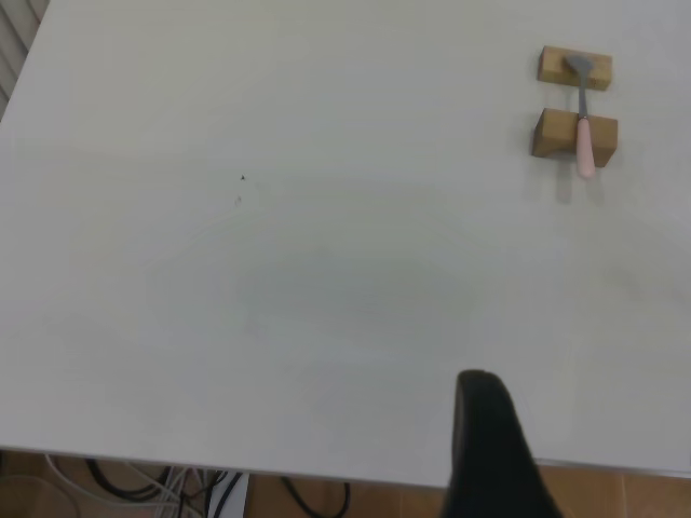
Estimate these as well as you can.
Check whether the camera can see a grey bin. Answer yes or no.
no

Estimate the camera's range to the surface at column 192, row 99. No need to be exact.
58 cm

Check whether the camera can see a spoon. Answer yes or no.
yes

